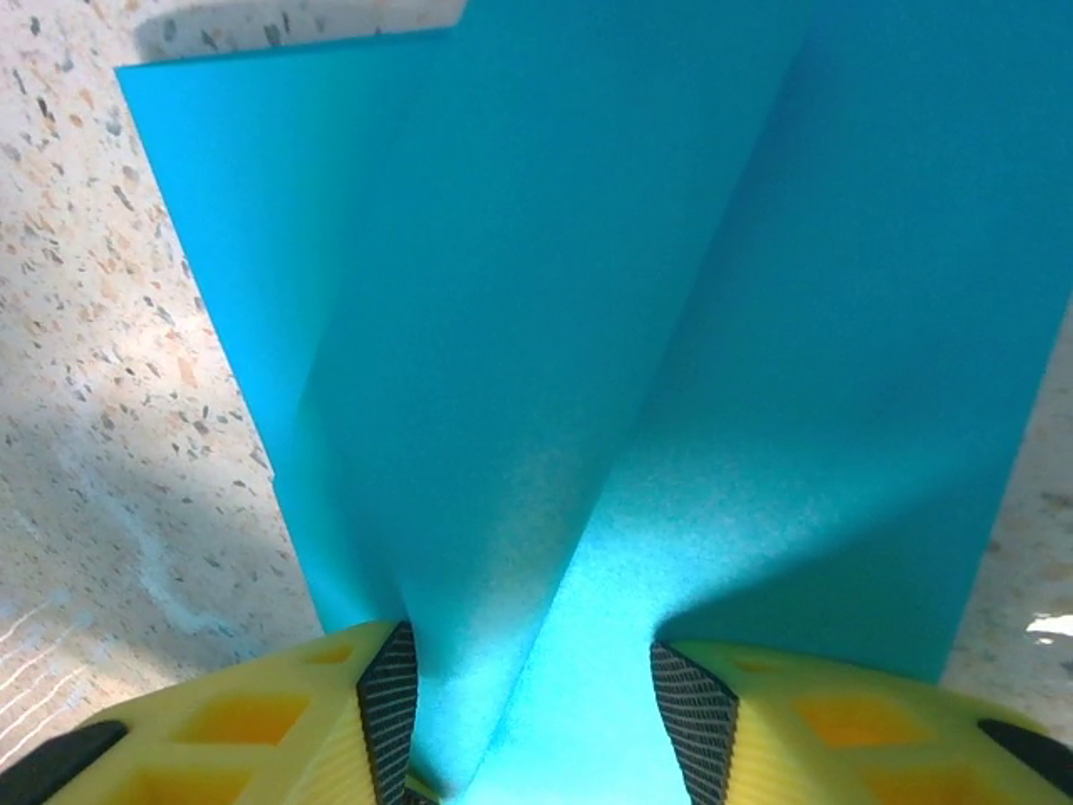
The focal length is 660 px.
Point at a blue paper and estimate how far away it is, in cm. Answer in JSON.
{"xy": [482, 235], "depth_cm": 6.5}
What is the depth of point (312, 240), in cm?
7.5
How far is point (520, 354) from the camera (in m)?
0.071
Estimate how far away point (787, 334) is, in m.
0.059
